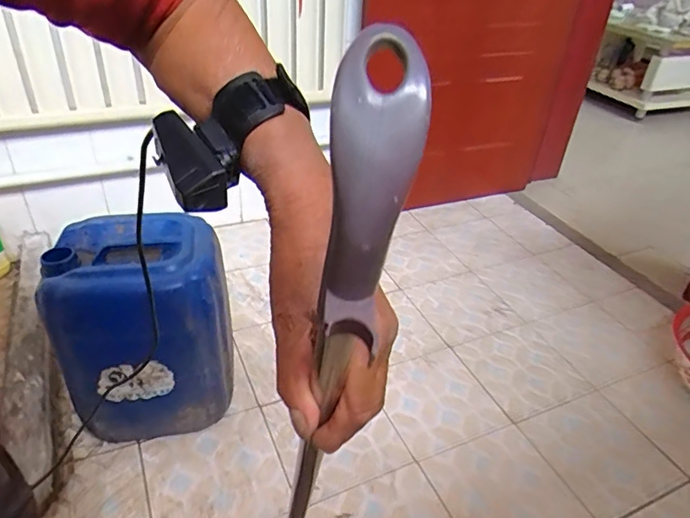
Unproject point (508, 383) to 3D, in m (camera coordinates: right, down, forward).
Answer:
(0.388, 0.295, 1.215)

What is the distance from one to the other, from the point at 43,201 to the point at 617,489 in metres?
1.551

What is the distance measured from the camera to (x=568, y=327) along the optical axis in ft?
4.500

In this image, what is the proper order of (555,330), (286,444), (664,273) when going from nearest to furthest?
(286,444) < (555,330) < (664,273)

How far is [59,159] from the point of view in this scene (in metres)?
1.357

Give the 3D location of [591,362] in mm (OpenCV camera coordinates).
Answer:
(617, 257, 1274)

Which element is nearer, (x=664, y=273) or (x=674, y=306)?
(x=674, y=306)

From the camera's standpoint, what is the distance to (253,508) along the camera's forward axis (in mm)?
942

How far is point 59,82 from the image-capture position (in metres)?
1.223

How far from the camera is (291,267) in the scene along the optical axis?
286 mm

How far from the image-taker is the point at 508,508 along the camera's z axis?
96.1 cm

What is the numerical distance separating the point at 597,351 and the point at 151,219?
110.5 cm

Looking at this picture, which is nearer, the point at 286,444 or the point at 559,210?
the point at 286,444

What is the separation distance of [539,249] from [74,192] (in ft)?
4.662

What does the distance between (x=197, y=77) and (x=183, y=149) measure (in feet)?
0.159

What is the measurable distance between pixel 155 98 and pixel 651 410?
142.8cm

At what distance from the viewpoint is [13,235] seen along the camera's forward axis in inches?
55.13

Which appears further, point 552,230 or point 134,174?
point 552,230

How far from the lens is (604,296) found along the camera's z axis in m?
1.521

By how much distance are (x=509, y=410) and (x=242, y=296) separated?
2.457 ft

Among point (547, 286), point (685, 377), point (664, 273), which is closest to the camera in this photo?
point (685, 377)

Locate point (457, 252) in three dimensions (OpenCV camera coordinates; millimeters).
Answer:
(358, -20, 1623)

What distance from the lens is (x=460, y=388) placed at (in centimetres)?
119.6
